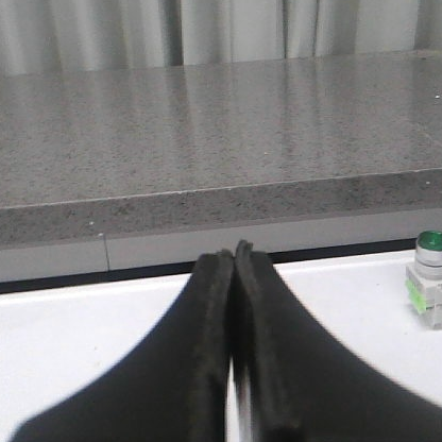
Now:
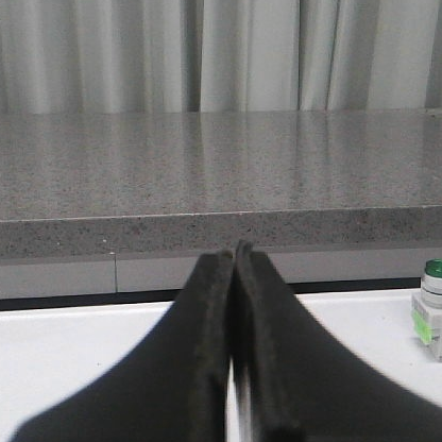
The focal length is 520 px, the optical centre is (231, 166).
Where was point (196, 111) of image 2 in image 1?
[179, 64]
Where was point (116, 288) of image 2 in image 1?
[107, 266]
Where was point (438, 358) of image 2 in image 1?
[432, 326]
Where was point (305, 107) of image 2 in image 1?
[292, 55]
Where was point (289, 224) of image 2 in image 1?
[280, 196]
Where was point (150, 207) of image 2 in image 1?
[136, 186]
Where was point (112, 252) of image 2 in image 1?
[100, 233]
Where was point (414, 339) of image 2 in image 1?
[409, 306]
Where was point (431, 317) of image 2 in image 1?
[426, 288]
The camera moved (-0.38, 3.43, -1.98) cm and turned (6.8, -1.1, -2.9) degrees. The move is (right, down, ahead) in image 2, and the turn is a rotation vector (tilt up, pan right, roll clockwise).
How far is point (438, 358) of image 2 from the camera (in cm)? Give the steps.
In image 1: (432, 326)
Lens distortion: small
With the camera's turn undone = (432, 326) rotated by (-6.8, 1.1, 2.9) degrees = (443, 409)
Parallax in y = 409 − 358 = 51 px
Pixels from centre = 409 − 166 = 243 px
Depth = (focal length × move down − pixels from centre × move ahead) ÷ parallax = (520 × 3.43 − 243 × (-1.98)) ÷ 51 = (1783.6 − (-481.14)) ÷ 51 = 2264.74 ÷ 51 = 44.4 cm
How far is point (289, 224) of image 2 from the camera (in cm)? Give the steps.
In image 1: (280, 196)
Lens distortion: small
With the camera's turn undone = (280, 196) rotated by (-6.8, 1.1, 2.9) degrees = (288, 261)
Parallax in y = 261 − 224 = 37 px
Pixels from centre = 261 − 166 = 95 px
Depth = (focal length × move down − pixels from centre × move ahead) ÷ parallax = (520 × 3.43 − 95 × (-1.98)) ÷ 37 = (1783.6 − (-188.1)) ÷ 37 = 1971.7 ÷ 37 = 53.3 cm
